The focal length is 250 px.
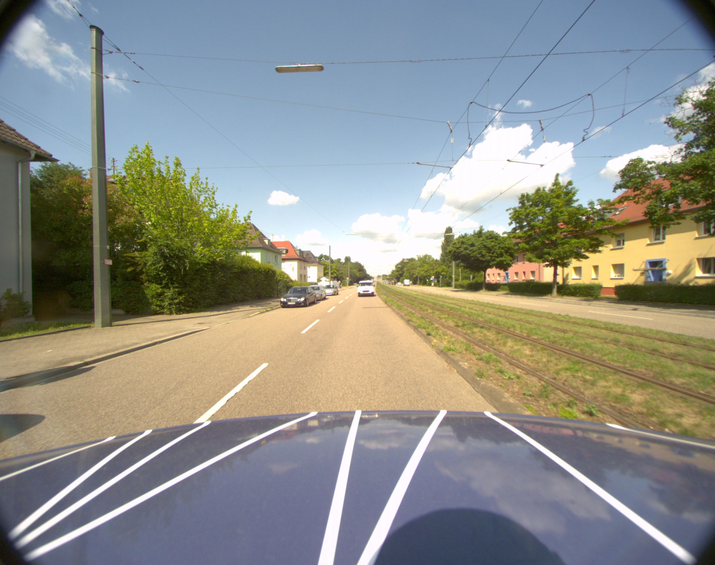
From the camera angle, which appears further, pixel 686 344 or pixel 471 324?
pixel 471 324

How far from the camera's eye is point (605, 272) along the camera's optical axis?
2517cm

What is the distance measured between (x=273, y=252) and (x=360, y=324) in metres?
35.0

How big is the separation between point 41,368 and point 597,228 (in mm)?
31938

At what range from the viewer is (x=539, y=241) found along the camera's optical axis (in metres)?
24.5

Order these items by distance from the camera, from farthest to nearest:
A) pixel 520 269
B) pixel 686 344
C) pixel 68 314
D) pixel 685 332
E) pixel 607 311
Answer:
pixel 520 269, pixel 607 311, pixel 68 314, pixel 685 332, pixel 686 344

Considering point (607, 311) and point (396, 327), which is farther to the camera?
point (607, 311)

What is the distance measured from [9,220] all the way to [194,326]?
7.59 m

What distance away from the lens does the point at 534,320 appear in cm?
1034

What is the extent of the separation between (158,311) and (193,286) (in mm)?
1993

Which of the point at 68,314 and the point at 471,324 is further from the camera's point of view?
the point at 68,314

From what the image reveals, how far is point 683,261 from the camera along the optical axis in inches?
747

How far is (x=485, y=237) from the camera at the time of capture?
37918 millimetres

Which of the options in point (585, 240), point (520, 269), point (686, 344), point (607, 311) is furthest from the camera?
point (520, 269)

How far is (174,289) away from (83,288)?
13.7 feet

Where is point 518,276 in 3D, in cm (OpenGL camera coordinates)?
(2849, 155, -4487)

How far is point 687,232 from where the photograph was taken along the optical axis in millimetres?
18672

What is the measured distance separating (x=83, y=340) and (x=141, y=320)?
15.2 ft

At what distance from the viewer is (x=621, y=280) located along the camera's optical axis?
77.5ft

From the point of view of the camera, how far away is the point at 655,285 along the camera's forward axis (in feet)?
64.9

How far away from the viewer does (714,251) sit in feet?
56.7

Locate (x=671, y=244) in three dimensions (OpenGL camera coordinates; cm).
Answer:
(2451, 324, -1970)

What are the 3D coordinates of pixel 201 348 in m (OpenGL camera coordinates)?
(-4.36, -1.76, -6.96)
